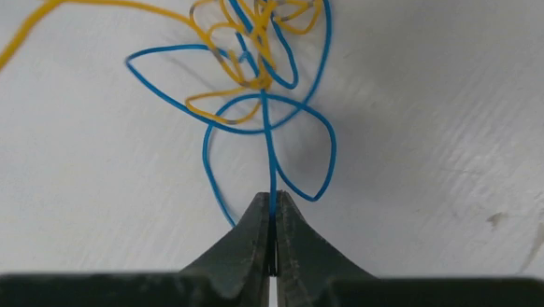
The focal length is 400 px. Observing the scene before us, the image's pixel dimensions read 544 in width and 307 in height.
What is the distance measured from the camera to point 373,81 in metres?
0.149

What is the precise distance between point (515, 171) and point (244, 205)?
4.09 inches

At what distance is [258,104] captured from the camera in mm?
163

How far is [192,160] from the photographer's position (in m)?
0.176

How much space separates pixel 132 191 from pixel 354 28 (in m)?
0.122

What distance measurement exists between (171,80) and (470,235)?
0.134 metres

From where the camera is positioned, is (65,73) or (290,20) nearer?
(290,20)

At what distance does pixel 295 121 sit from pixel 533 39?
0.086 m

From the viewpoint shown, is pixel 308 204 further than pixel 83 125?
No

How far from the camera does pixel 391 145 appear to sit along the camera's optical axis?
151mm

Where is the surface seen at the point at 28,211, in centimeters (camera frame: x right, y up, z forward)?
(-12.6, -3.0, 20.9)

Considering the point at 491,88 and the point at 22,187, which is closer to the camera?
the point at 491,88

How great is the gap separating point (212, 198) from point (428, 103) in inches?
3.78

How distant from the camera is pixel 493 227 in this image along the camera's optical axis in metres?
0.145

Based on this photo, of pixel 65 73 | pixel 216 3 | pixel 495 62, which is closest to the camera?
pixel 495 62

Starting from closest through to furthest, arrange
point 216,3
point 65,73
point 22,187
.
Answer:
1. point 216,3
2. point 65,73
3. point 22,187

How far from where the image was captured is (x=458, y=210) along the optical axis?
14.8 cm

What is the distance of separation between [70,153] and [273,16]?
0.387ft

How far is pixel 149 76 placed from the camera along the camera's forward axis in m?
0.175

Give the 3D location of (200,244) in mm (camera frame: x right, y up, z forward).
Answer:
(-32, -41, 183)

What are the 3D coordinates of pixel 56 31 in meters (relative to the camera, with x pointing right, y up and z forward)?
(-0.099, 0.056, 0.185)

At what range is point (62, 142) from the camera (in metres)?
0.195

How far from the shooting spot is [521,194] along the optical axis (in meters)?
0.141
